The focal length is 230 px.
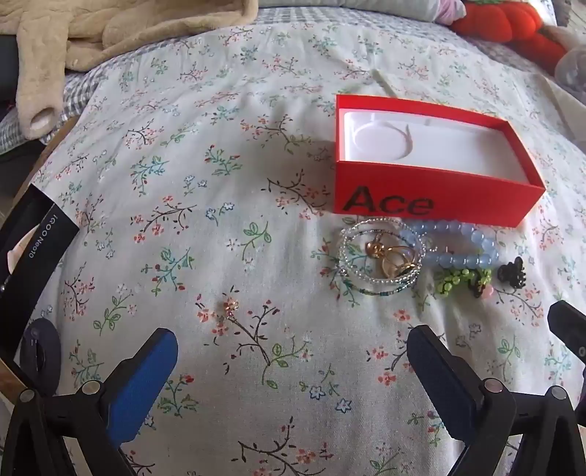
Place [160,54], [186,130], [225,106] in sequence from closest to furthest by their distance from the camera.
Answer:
1. [186,130]
2. [225,106]
3. [160,54]

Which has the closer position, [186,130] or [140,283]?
[140,283]

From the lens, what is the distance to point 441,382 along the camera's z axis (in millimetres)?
75

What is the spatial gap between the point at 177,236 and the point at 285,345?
12.1 centimetres

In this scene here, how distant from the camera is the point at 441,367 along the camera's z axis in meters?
0.077

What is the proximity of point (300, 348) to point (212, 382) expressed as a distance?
60mm

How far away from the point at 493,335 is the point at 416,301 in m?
0.068

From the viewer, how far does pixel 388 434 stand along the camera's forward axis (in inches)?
5.02

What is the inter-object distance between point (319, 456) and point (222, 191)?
0.701 ft

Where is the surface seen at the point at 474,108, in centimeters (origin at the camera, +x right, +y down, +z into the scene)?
(25.8, -19.8, 28.6)

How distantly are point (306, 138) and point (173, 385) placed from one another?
0.247 meters

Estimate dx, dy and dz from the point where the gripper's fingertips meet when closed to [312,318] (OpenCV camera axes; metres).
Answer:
(0.012, 0.012, 0.042)

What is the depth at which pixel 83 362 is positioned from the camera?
0.494 ft

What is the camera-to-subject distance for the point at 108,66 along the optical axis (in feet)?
1.368

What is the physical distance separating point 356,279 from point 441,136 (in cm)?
15.4

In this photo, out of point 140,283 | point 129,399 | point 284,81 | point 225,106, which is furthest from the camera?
point 284,81

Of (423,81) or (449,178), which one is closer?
(449,178)

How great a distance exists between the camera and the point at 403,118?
0.214 metres

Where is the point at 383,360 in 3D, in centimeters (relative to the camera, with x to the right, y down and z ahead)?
(5.6, 7.2, 15.4)

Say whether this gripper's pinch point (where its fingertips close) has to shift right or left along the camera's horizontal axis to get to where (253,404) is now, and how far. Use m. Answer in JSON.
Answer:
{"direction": "left", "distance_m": 0.024}

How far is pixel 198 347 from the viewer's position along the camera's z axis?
162mm

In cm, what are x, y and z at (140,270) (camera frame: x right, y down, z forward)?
(-12.3, 1.9, 19.0)

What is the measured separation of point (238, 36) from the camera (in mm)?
364

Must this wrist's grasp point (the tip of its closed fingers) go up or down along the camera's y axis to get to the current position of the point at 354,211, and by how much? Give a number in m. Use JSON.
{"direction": "up", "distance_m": 0.064}

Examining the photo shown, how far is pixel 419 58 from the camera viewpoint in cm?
35.1

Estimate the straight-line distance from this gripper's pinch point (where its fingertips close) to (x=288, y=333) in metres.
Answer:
0.042

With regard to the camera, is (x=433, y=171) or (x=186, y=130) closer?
(x=433, y=171)
